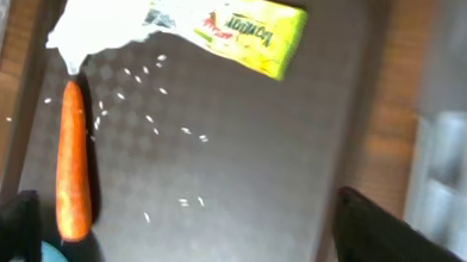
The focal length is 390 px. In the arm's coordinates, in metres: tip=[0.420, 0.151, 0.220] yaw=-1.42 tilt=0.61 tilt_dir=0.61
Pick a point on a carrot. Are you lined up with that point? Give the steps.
Carrot: at (72, 181)
Going straight down, the gripper lands at: (273, 153)
Error right in the image ≈ -0.167 m
Error up in the image ≈ -0.026 m
Image right, in the arm's axes = (cos(yaw), sin(yaw)) = (cos(-1.42), sin(-1.42)) = (0.150, -0.989)
Image up, in the arm's axes = (-sin(yaw), cos(yaw)) = (0.989, 0.150)
Move = error right * image right + error up * image up = -0.167 * (0.150, -0.989) + (-0.026) * (0.989, 0.150) = (-0.051, 0.161) m
Target = tip + move = (0.420, 0.151) + (-0.051, 0.161) = (0.369, 0.312) m
Distance to move = sqrt((-0.051)^2 + 0.161^2) = 0.169 m
Lined up (within 0.02 m)? 0.169 >= 0.02, so no
